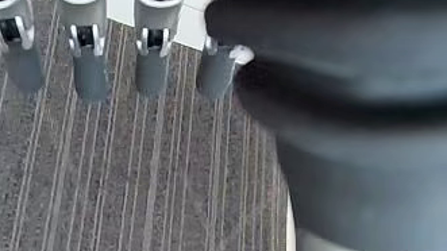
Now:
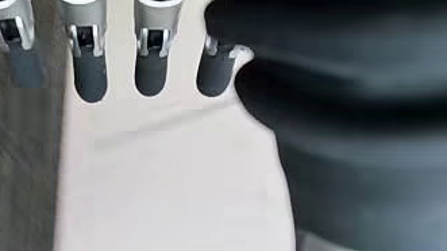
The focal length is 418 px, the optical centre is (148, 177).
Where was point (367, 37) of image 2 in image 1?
on the gripper
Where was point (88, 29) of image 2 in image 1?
on the gripper
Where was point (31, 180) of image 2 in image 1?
out of view
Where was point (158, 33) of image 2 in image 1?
on the gripper
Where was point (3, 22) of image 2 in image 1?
on the gripper
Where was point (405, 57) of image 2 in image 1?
on the gripper
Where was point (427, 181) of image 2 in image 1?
on the gripper
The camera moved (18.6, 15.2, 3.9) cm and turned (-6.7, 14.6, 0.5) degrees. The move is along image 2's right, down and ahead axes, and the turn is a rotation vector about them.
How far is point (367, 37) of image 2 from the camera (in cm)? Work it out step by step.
Same point in image 1: it moves with the camera, so can't triangulate
Estimated depth ~ 4.4 cm
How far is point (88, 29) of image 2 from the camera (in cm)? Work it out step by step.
Same point in image 1: it moves with the camera, so can't triangulate
Estimated depth ~ 15.4 cm
